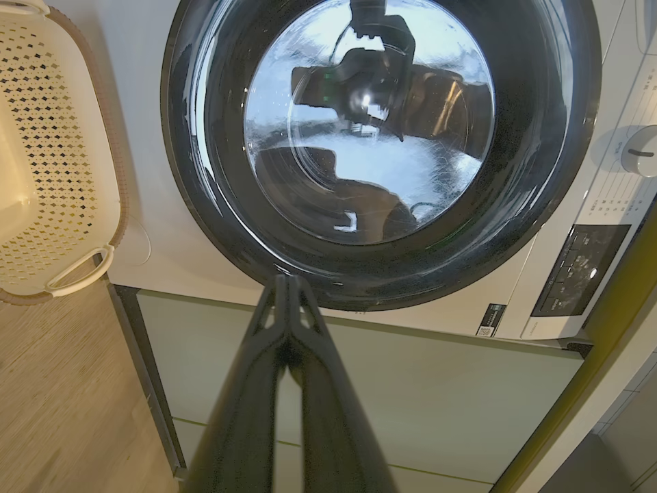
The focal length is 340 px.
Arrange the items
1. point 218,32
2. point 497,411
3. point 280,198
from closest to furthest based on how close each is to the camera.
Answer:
point 218,32 < point 280,198 < point 497,411

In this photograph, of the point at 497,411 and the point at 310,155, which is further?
the point at 497,411

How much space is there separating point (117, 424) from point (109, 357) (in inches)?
7.16

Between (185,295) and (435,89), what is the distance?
51.1 centimetres

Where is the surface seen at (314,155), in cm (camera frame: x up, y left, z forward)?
(12.0, 1.9, 44.4)

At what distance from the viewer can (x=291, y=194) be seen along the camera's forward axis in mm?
466

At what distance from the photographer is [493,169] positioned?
16.22 inches

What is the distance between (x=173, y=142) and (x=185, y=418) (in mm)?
717

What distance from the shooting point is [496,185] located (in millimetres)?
412

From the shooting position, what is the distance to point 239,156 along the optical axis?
43.2cm

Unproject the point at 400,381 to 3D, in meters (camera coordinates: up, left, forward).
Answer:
(-0.240, -0.126, 0.614)

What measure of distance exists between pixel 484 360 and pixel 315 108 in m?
0.459

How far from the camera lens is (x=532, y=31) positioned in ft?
1.077

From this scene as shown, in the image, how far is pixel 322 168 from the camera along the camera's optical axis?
1.477ft

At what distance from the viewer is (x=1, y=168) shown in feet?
1.253

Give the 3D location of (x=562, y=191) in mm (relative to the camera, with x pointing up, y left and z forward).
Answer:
(60, -253, 385)

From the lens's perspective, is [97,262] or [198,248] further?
[198,248]

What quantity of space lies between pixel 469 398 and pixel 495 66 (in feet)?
1.679

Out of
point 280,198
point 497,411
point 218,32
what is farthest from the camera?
point 497,411

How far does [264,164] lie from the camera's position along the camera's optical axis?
449mm

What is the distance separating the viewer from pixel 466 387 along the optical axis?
589 mm

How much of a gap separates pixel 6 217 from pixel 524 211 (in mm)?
659
